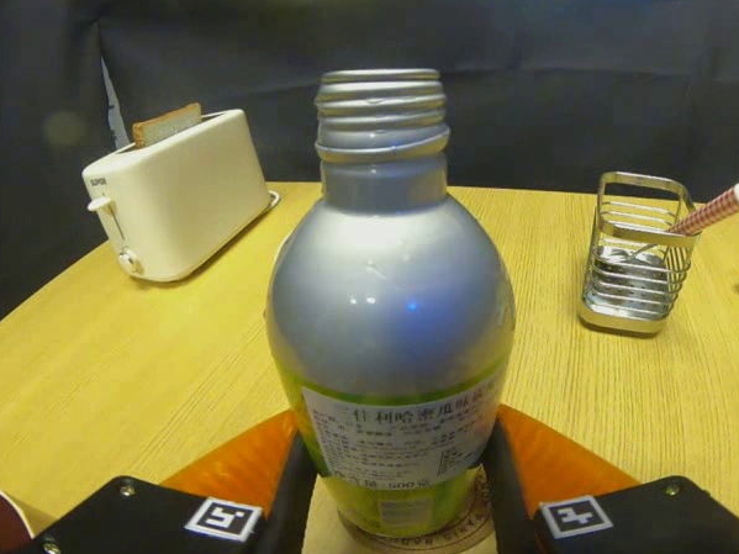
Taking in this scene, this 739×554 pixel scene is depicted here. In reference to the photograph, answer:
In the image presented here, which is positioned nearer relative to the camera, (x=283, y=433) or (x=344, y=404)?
(x=344, y=404)

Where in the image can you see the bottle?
[390, 309]

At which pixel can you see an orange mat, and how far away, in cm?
[236,463], 10.2 cm

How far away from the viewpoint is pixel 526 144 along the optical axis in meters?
0.513

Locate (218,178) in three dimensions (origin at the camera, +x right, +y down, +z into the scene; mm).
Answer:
(-180, -130, 442)

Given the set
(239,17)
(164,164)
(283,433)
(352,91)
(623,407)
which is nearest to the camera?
(352,91)

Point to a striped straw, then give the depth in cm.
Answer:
(713,209), 14.3 cm

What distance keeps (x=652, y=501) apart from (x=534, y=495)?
3.0 cm

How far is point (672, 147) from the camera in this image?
41.0 cm

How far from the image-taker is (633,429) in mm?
175

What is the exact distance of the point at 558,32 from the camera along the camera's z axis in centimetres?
38.9

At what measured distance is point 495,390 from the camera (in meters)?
0.092

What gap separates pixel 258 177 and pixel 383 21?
319 millimetres

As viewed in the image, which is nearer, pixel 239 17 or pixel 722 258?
pixel 722 258

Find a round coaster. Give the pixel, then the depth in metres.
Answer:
(428,547), 0.142 metres

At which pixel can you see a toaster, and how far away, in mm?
[180, 191], 391 mm

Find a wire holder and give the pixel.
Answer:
(637, 253)

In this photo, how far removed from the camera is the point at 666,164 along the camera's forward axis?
1.411 ft

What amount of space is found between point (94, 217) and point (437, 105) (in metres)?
1.053

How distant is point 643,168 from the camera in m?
0.452

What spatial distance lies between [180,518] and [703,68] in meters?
0.647

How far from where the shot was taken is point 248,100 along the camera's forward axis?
65.7 cm

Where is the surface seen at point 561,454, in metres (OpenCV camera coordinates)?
(0.054, 0.061, 0.098)
